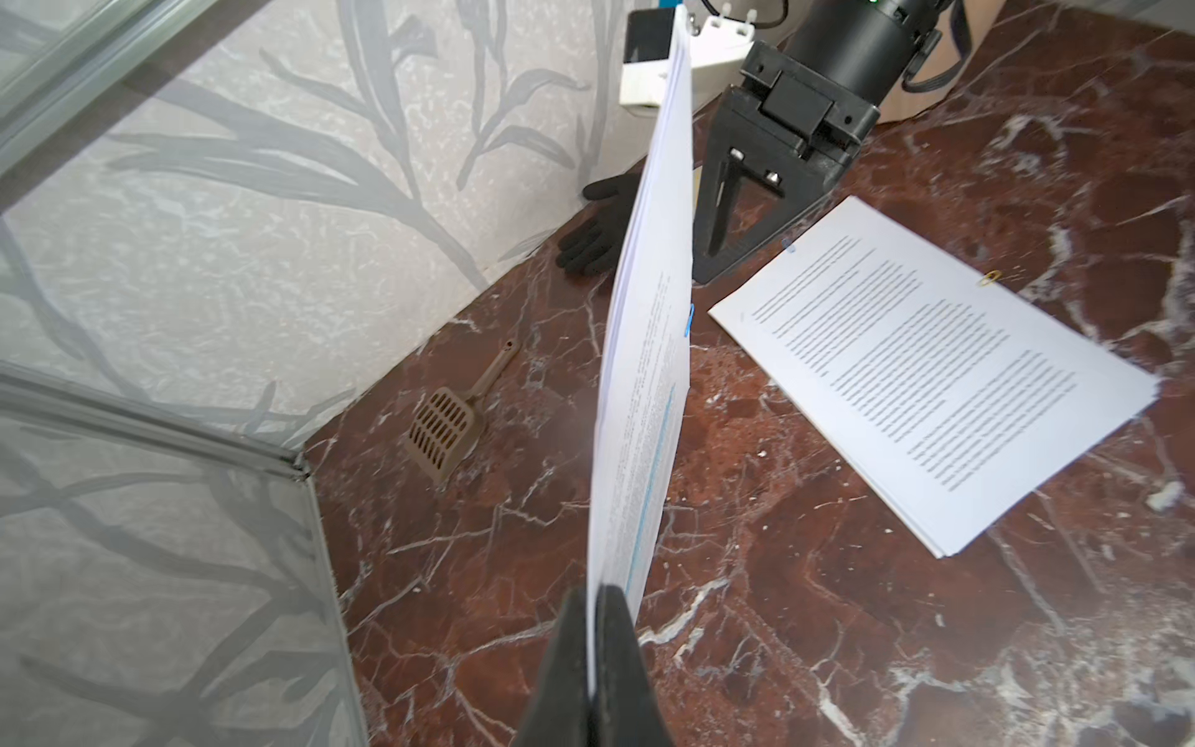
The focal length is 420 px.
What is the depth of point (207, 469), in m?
0.539
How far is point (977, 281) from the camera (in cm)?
41.2
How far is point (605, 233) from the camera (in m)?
0.550
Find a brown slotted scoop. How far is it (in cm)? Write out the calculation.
Pixel: (445, 429)
Opposite edges: (416, 462), (517, 347)
Span in the image = √((517 − 416)² + (462 − 347)²) = 153 px
Actual span ≈ 18.7 cm
Distance = focal length × actual span / span in the image = 420 × 18.7 / 153 = 51.3 cm
